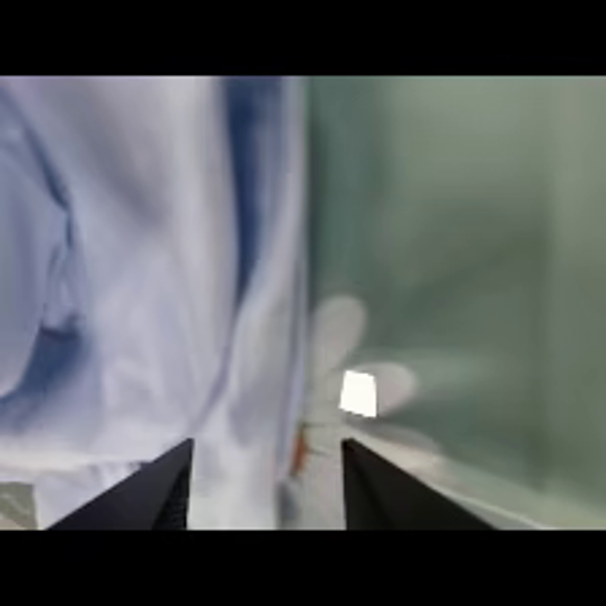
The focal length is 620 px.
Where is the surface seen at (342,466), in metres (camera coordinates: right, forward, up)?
(0.025, 0.195, -0.041)

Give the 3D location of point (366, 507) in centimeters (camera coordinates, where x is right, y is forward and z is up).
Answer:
(2.8, 16.8, -4.6)

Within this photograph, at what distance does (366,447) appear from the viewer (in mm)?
185

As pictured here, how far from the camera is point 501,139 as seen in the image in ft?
0.404

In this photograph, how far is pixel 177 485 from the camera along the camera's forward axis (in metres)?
0.167

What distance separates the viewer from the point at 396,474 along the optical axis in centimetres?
16.4

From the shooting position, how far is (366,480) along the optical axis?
16.6cm

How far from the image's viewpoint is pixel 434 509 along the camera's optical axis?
5.56 inches

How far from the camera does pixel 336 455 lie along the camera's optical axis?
0.649ft

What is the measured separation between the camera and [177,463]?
172 millimetres

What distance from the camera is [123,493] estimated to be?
149 mm

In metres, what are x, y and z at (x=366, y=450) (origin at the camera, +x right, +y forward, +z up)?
(0.030, 0.182, -0.033)
